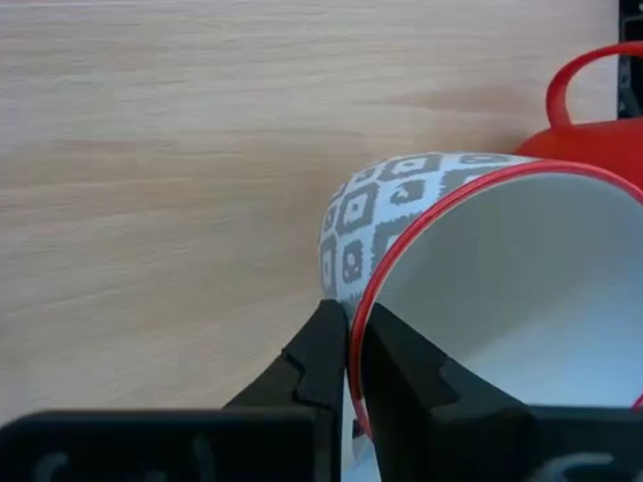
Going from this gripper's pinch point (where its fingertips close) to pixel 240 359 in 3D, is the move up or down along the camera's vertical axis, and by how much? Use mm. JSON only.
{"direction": "down", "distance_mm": 40}

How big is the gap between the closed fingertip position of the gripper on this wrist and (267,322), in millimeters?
117

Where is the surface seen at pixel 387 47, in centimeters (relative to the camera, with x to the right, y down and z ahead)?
(3.4, -10.1, 22.9)

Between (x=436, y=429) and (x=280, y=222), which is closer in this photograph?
(x=436, y=429)

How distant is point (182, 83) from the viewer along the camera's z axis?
183 mm

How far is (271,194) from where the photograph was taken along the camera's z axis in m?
0.21

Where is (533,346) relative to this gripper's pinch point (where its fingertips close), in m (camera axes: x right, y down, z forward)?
(0.059, 0.012, 0.026)

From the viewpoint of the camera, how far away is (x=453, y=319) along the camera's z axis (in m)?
0.14

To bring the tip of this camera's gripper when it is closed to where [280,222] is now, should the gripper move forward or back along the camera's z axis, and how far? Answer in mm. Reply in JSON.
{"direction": "forward", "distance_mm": 102}

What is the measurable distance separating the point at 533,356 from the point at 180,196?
148mm

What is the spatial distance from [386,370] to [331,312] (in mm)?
25

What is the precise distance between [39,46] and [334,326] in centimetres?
15.6

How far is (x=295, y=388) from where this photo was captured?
0.204 ft

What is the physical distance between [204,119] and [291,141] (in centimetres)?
4.2

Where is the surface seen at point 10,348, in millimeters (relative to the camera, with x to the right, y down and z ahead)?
(-124, 43, 167)

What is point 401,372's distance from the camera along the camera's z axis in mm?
68

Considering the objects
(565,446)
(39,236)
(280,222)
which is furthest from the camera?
(280,222)

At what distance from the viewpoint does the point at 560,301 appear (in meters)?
0.13

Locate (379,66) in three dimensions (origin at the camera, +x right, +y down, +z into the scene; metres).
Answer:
(0.030, -0.092, 0.229)

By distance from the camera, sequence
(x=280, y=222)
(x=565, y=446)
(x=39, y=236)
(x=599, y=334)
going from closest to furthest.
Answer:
(x=565, y=446), (x=599, y=334), (x=39, y=236), (x=280, y=222)

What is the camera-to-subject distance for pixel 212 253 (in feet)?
0.66

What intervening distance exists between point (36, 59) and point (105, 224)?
66 millimetres

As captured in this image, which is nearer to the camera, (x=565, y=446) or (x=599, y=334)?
(x=565, y=446)

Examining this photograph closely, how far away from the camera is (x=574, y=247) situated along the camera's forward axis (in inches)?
4.96

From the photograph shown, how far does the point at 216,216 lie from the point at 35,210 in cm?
7.1

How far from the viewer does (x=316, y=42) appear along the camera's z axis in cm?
20.9

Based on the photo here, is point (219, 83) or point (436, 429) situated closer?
point (436, 429)
